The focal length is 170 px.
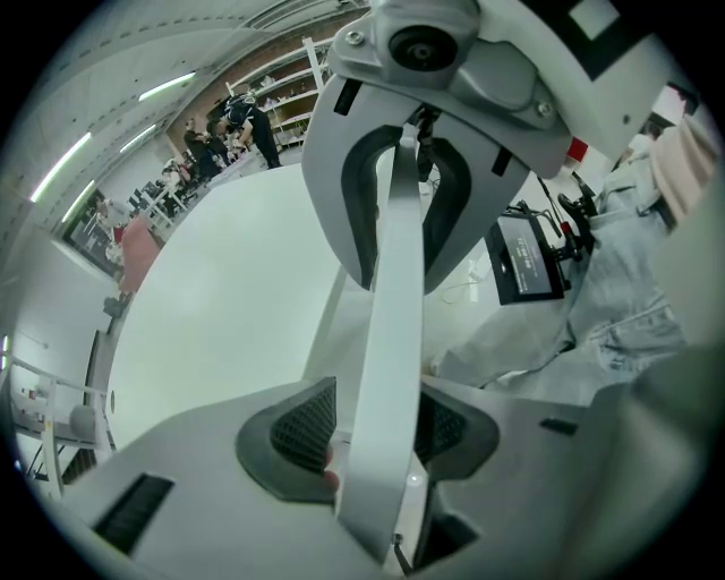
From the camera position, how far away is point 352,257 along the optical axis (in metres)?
0.11

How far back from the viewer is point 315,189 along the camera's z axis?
8.4 centimetres

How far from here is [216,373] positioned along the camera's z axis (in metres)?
0.15

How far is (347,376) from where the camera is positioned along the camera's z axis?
2.775ft

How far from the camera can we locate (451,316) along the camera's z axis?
0.91m

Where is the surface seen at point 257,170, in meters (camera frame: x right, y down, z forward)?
(-1.770, -2.012, 2.189)

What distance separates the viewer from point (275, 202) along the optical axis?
0.29 meters

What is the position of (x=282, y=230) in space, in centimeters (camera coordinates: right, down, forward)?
(-12.9, -9.6, 24.4)

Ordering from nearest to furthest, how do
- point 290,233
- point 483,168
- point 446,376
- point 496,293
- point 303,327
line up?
1. point 483,168
2. point 303,327
3. point 290,233
4. point 446,376
5. point 496,293

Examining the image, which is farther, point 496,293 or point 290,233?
point 496,293

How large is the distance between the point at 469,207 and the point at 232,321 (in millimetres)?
260

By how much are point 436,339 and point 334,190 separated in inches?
36.99

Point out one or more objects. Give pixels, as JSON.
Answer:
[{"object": "chair", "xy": [391, 316]}]

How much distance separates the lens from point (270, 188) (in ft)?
1.07

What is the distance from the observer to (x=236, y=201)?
337 mm

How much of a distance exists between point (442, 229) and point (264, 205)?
0.35 m

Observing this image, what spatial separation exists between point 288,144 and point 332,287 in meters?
4.57

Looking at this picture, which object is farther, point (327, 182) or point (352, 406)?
point (352, 406)
